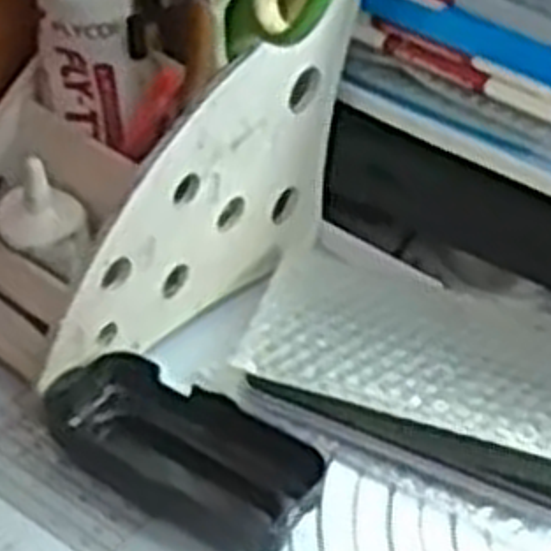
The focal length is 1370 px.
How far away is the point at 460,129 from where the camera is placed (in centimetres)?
62.2

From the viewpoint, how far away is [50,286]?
546 millimetres

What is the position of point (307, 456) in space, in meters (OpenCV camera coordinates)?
(0.012, 0.070, 0.539)

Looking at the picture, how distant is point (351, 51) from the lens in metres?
0.617

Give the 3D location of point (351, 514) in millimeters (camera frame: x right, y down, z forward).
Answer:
(30, 93, 546)

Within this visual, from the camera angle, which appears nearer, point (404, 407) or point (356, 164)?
point (404, 407)

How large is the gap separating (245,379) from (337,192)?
12.4 centimetres

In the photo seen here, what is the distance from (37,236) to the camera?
546 millimetres

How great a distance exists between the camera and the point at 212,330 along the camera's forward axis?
63.2 cm

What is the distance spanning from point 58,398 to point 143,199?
87mm

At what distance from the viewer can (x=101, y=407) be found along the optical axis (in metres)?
0.558

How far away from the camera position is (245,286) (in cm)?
63.6

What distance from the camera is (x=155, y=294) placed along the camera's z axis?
1.914 ft

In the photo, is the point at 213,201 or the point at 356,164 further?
the point at 356,164

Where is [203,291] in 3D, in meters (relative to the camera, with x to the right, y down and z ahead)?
(-0.032, 0.007, 0.611)

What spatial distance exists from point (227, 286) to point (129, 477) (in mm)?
113

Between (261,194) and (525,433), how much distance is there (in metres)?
0.156

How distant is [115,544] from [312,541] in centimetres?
7.4

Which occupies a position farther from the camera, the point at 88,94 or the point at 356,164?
the point at 356,164

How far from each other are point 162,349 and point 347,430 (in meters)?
0.096

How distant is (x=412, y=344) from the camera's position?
0.589m
